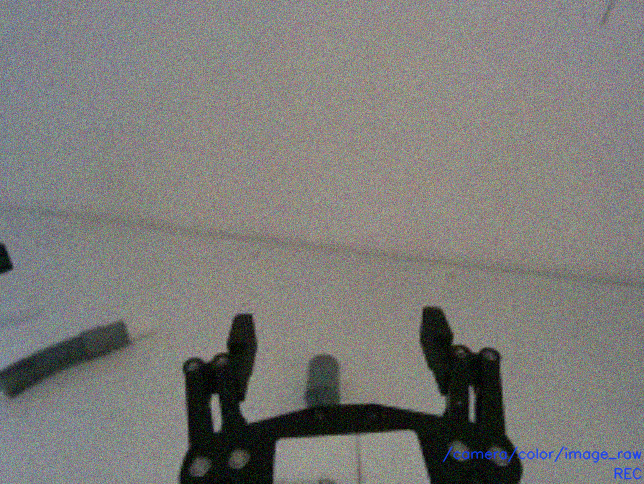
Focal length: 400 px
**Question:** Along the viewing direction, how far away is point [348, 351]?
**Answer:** around 406 mm

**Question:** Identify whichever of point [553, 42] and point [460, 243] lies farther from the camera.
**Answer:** point [460, 243]

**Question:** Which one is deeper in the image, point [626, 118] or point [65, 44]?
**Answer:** point [65, 44]

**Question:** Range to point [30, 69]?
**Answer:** around 545 mm

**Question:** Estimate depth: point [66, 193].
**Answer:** around 641 mm

